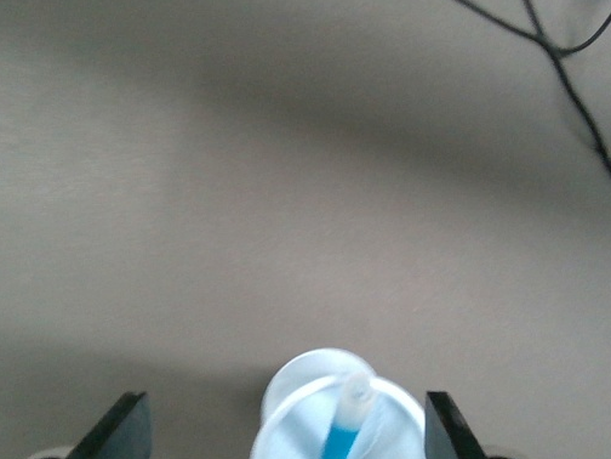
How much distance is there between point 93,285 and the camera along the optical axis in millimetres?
308

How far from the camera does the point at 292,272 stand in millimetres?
323

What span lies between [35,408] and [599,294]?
401mm

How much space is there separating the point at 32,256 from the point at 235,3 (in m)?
0.225

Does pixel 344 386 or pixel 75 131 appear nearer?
pixel 344 386

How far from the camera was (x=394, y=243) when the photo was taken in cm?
33.4

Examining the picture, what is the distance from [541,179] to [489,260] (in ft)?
0.249

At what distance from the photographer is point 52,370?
0.978 feet

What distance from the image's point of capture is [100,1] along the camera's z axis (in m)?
0.332

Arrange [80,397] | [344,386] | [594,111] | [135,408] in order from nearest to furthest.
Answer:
[135,408]
[344,386]
[80,397]
[594,111]

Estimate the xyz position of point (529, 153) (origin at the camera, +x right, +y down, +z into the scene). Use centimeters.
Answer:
(16.9, -5.7, 35.4)

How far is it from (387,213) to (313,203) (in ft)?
0.176

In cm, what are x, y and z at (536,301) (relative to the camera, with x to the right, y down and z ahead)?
(17.0, 5.3, 34.0)

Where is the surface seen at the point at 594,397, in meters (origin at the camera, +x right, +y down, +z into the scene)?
(0.212, 0.123, 0.336)

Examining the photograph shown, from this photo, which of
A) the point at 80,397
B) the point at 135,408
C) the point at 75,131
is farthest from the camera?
the point at 75,131

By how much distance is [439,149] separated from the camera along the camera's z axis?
1.136ft

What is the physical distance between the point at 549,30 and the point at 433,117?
123 millimetres

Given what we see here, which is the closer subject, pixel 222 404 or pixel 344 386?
pixel 344 386

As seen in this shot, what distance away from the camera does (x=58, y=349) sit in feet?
0.985

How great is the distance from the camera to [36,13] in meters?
0.326

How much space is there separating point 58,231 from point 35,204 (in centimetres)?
2.3

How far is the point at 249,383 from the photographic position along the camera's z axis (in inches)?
12.24
